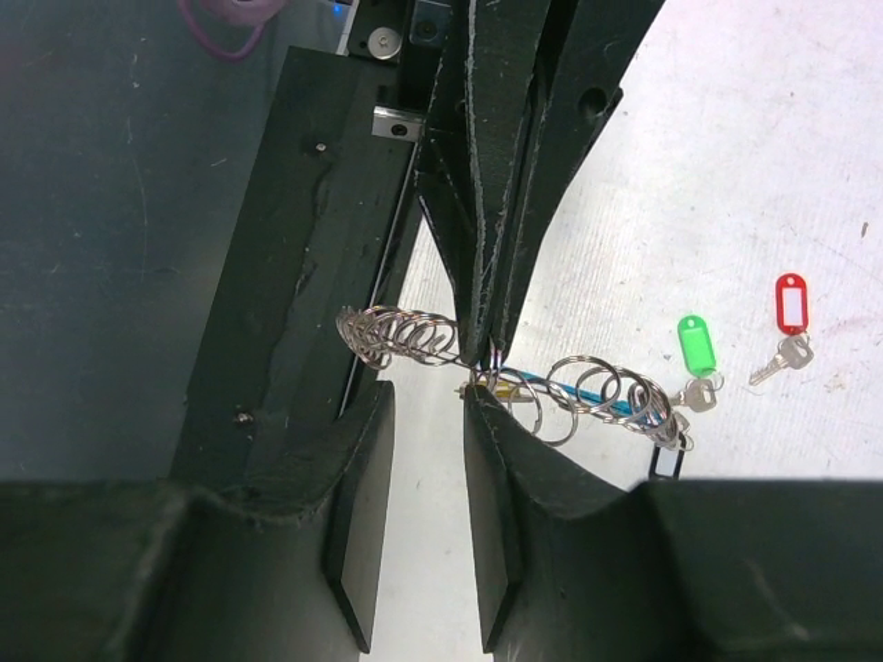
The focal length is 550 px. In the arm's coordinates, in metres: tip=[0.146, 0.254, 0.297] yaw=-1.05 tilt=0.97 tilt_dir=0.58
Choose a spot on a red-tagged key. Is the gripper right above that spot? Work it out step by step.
Red-tagged key: pixel (792, 316)
Going straight down, the gripper lands at: (465, 387)
Gap right in the image ≈ 0.258 m
Gap up in the image ≈ 0.056 m
Image right, in the arm's axes = (cos(yaw), sin(yaw)) = (cos(-1.05), sin(-1.05)) = (0.498, -0.867)
Image up, in the arm's axes = (-sin(yaw), cos(yaw)) = (0.867, 0.498)
Move = gap right × image right + gap up × image up = 0.258 × (0.498, -0.867) + 0.056 × (0.867, 0.498) = (0.177, -0.196) m
New position = tip + move = (0.146, 0.254) + (0.177, -0.196) = (0.323, 0.058) m
Length of the move = √(0.177² + (-0.196)²) = 0.264 m
Lined up (within 0.02 m)? 0.264 ≥ 0.02, so no
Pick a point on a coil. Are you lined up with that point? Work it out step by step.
Coil: pixel (381, 344)
Going straight down, the gripper lands at: (465, 387)
Gap right in the image ≈ -0.024 m
Gap up in the image ≈ 0.018 m
Image right, in the arm's axes = (cos(yaw), sin(yaw)) = (cos(-1.05), sin(-1.05)) = (0.498, -0.867)
Image up, in the arm's axes = (-sin(yaw), cos(yaw)) = (0.867, 0.498)
Move = gap right × image right + gap up × image up = -0.024 × (0.498, -0.867) + 0.018 × (0.867, 0.498) = (0.004, 0.030) m
New position = tip + move = (0.146, 0.254) + (0.004, 0.030) = (0.150, 0.284) m
Length of the move = √(0.004² + 0.030²) = 0.030 m
Lined up (within 0.02 m)? 0.030 ≥ 0.02, so no
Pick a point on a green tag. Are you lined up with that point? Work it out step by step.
Green tag: pixel (694, 337)
Going straight down, the gripper lands at: (465, 387)
Gap right in the image ≈ 0.181 m
Gap up in the image ≈ 0.040 m
Image right, in the arm's axes = (cos(yaw), sin(yaw)) = (cos(-1.05), sin(-1.05)) = (0.498, -0.867)
Image up, in the arm's axes = (-sin(yaw), cos(yaw)) = (0.867, 0.498)
Move = gap right × image right + gap up × image up = 0.181 × (0.498, -0.867) + 0.040 × (0.867, 0.498) = (0.125, -0.137) m
New position = tip + move = (0.146, 0.254) + (0.125, -0.137) = (0.271, 0.117) m
Length of the move = √(0.125² + (-0.137)²) = 0.185 m
Lined up (within 0.02 m)? 0.185 ≥ 0.02, so no
